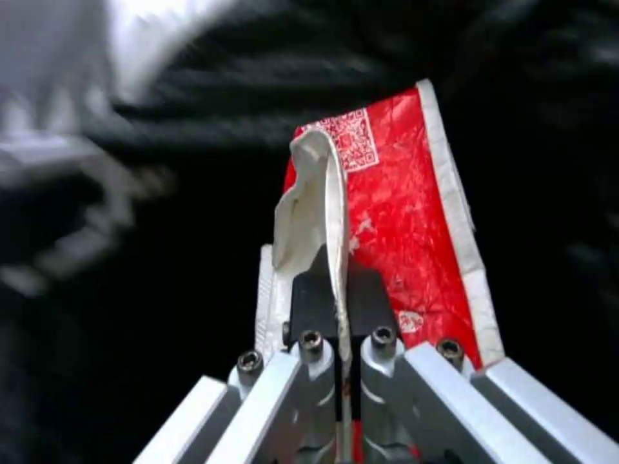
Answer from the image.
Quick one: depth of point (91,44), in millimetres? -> Roughly 438 mm.
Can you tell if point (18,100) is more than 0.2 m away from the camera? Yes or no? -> Yes.
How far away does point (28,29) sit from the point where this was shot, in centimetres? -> Roughly 41.1 cm.
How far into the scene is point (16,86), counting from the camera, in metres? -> Roughly 0.411 m.
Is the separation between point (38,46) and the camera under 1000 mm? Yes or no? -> Yes.
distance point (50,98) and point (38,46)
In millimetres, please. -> Roughly 50 mm.
